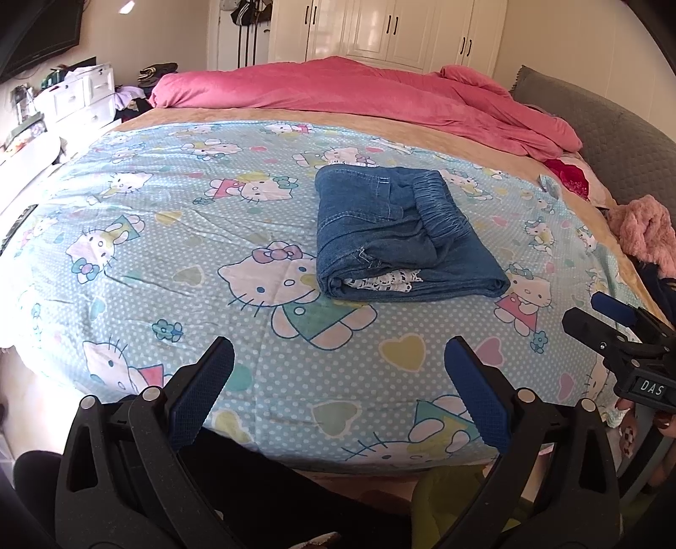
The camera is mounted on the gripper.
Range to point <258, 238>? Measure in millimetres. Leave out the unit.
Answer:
249
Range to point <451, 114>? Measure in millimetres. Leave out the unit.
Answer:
735
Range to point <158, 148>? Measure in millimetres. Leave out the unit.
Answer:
398
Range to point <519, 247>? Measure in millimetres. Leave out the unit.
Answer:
308
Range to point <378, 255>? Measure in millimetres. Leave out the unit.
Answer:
184
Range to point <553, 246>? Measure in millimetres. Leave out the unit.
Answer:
321
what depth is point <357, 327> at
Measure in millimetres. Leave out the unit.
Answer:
194
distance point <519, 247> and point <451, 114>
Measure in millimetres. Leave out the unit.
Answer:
683
